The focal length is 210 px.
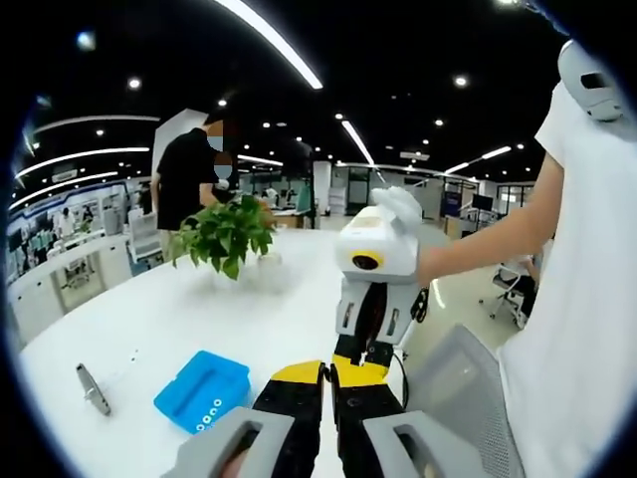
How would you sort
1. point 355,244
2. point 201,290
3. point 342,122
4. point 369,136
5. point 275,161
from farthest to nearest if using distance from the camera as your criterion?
point 275,161 → point 369,136 → point 342,122 → point 201,290 → point 355,244

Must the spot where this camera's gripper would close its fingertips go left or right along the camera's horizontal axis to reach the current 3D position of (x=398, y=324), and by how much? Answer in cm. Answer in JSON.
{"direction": "right", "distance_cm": 5.8}

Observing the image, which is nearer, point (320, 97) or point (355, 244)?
point (355, 244)

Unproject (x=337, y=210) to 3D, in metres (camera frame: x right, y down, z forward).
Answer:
(0.219, -1.315, 5.663)

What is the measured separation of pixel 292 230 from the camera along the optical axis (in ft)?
5.53

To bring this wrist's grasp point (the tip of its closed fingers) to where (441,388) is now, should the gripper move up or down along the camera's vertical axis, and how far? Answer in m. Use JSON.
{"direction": "down", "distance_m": 0.166}

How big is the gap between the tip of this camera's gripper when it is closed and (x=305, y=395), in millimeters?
49

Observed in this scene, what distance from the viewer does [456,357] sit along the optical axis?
0.28 m

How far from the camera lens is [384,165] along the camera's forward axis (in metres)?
5.31

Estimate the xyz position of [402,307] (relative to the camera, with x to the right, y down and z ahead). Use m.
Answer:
(0.066, 0.044, 0.180)

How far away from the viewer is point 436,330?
162.6cm

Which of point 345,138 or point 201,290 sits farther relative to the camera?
point 345,138

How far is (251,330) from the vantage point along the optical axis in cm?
49.2

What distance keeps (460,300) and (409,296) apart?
96.99 inches

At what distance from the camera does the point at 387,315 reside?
183 mm

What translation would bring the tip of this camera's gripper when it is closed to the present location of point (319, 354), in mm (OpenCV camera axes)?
(-25, 152, 315)

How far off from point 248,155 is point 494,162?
6826mm

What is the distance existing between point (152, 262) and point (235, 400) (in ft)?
8.35

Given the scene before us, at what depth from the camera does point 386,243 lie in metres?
0.15

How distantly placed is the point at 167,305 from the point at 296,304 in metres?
0.45

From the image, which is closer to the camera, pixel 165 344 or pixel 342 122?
pixel 165 344

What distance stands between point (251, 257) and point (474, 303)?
2.38 meters

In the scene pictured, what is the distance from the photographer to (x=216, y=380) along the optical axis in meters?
0.32

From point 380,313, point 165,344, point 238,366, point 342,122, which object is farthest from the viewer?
point 342,122

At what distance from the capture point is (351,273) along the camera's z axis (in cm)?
19.7

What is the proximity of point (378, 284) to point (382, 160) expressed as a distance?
597.5 cm

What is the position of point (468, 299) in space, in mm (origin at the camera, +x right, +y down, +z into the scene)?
(1674, 492, 2112)
